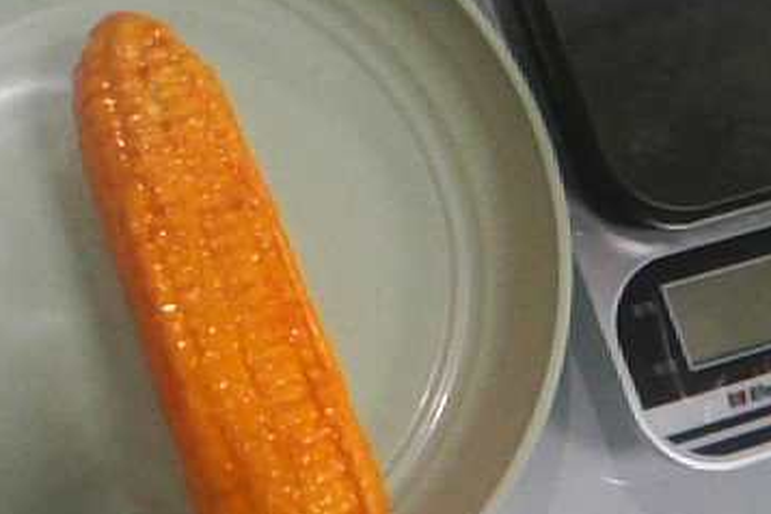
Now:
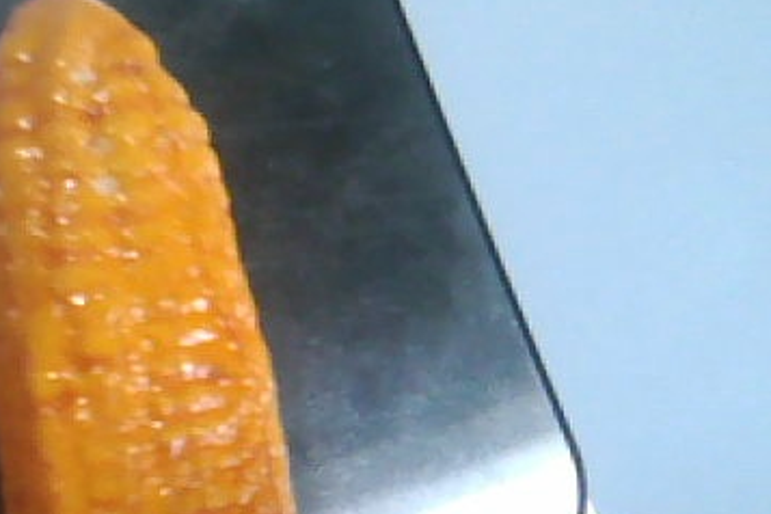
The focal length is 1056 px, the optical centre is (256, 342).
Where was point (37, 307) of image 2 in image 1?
moved
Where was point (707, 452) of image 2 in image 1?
out of view
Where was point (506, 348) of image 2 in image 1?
out of view
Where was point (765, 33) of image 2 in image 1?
out of view
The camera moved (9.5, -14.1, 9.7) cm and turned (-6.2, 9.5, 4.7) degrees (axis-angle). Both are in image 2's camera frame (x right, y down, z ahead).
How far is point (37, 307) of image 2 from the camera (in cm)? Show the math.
Same point in image 1: it moved, so can't triangulate
Estimated depth ~ 13.0 cm
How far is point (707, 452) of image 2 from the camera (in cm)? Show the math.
Same point in image 1: out of view, so can't triangulate
Estimated depth ~ 24.3 cm
